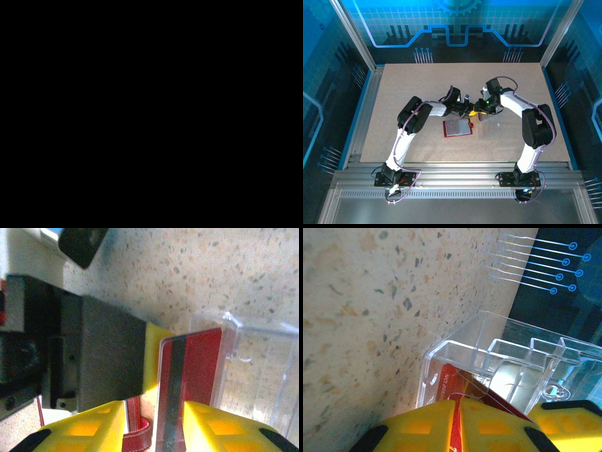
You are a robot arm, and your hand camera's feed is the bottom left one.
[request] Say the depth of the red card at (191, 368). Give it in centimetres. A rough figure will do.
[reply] Approx. 10 centimetres.
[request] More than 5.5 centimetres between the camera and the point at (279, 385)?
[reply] Yes.
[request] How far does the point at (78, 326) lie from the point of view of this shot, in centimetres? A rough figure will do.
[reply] Approx. 9 centimetres.
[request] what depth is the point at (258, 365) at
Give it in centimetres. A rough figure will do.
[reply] Approx. 12 centimetres.
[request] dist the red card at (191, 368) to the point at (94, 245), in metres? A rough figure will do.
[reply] Approx. 0.10 metres.
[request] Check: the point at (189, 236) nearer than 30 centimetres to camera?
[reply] Yes.
